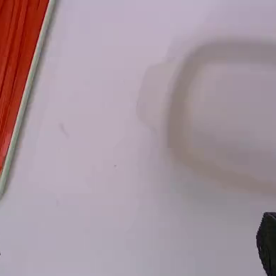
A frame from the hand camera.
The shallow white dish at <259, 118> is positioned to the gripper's right.
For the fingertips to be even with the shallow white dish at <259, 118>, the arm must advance 18.2 centimeters.
